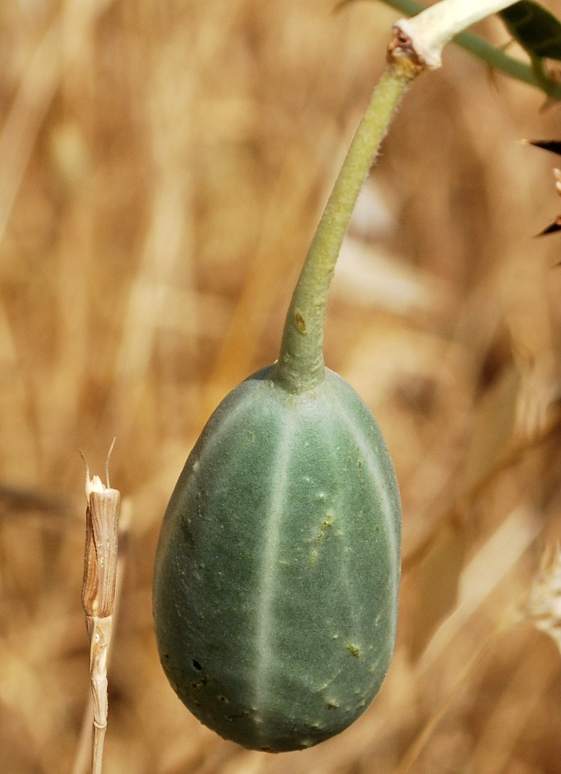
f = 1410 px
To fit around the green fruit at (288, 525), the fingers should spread 2.5 centimeters.
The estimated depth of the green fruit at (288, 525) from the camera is 14.7 centimeters.
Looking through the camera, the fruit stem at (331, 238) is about 13.4 centimeters away.
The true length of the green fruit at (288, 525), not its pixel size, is 7.5 centimeters.
